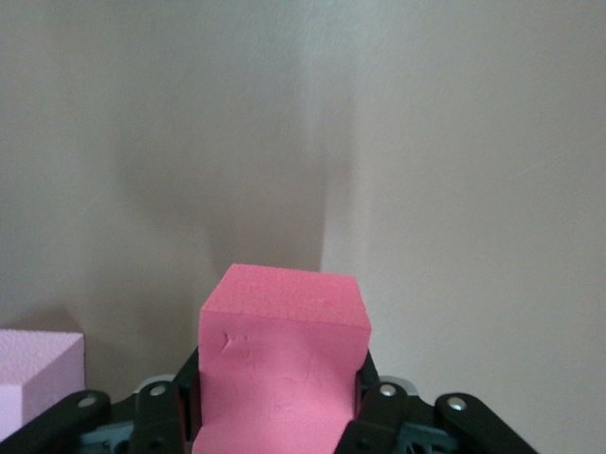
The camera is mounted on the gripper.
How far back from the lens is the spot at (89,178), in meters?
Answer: 0.228 m
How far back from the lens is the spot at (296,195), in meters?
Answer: 0.237 m
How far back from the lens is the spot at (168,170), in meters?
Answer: 0.230 m
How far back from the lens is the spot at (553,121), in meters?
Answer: 0.238 m
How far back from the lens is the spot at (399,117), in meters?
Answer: 0.232 m
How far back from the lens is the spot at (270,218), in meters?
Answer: 0.239 m
